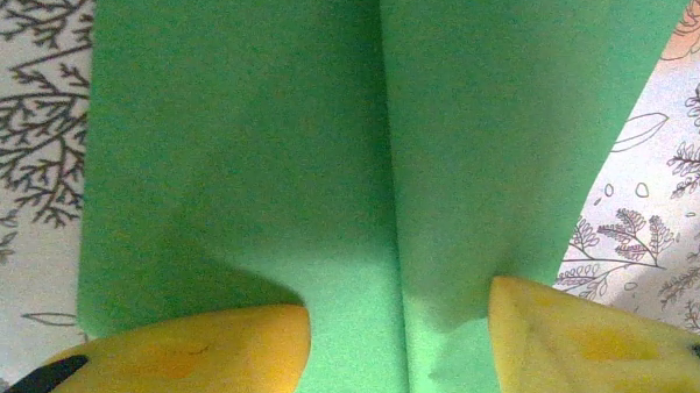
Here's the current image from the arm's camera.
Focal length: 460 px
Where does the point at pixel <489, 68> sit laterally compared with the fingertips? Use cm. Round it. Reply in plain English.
It's 2 cm to the right.
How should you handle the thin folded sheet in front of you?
Pinch it gently, without crumpling it.
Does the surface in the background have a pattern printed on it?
Yes, it has line drawings of plants and leaves on a white background.
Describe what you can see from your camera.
A green folded sheet fills most of the view, with a crease or edge running down it. It lies over a white surface decorated with drawings of branches and leaves. Two yellow gripper fingertips reach in from the bottom corners, one on each side.
